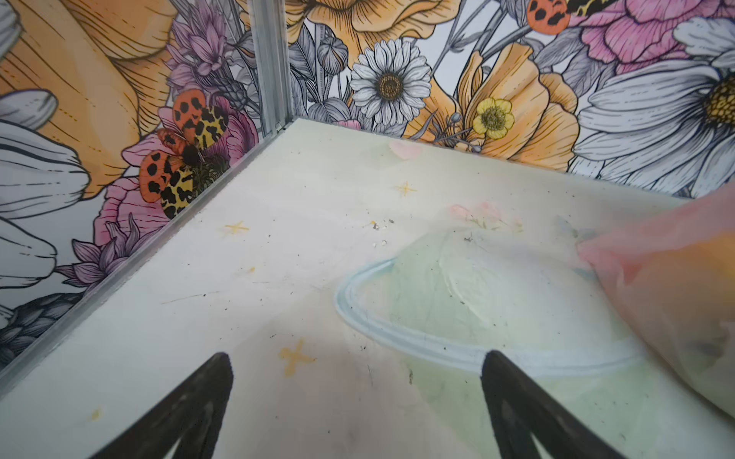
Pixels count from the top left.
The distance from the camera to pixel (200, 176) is 0.34 meters.
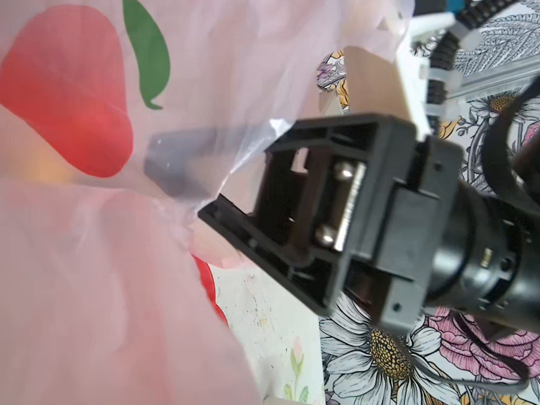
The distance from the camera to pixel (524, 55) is 0.74 meters.
